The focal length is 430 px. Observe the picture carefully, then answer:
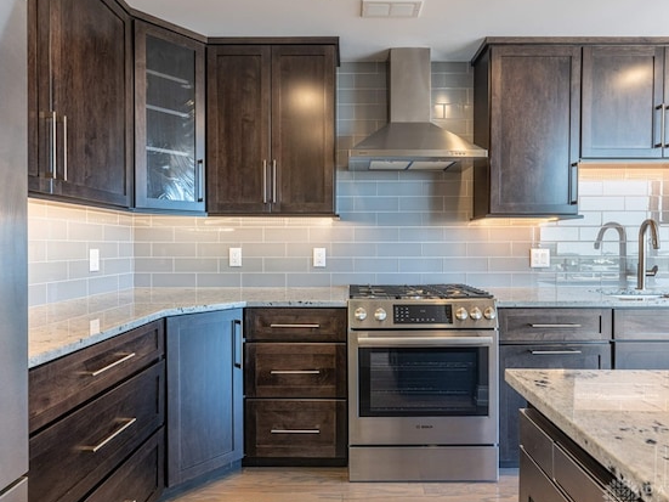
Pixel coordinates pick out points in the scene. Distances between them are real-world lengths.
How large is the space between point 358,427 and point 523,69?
2106mm

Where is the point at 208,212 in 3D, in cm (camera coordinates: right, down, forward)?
(-70, -22, 243)

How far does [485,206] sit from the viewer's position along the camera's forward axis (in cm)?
242

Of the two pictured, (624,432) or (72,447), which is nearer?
(624,432)

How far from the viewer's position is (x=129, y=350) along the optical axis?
1.63 metres

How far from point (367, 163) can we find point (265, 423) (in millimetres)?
1512

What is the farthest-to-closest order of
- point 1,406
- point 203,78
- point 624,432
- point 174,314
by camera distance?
point 203,78, point 174,314, point 1,406, point 624,432

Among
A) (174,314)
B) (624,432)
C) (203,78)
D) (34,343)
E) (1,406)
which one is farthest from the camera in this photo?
(203,78)

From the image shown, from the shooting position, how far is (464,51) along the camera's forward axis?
2.52m

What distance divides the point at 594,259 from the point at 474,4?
66.6 inches

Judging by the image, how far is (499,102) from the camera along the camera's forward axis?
235 centimetres

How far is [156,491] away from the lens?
1868 millimetres

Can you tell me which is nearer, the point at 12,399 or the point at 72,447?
the point at 12,399

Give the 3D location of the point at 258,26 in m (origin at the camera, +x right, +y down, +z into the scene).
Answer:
(-0.40, -1.18, 2.27)

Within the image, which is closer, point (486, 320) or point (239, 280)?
point (486, 320)

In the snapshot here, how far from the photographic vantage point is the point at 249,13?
2.15 m

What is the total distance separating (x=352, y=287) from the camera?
2.60 meters

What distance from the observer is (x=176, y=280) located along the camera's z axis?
274 centimetres

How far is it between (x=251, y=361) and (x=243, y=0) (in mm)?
1741

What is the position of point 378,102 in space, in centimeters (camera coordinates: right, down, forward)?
(28, -93, 268)

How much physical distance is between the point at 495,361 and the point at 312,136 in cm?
153

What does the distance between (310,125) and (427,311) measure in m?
1.20

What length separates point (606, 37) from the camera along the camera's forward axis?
90.7 inches
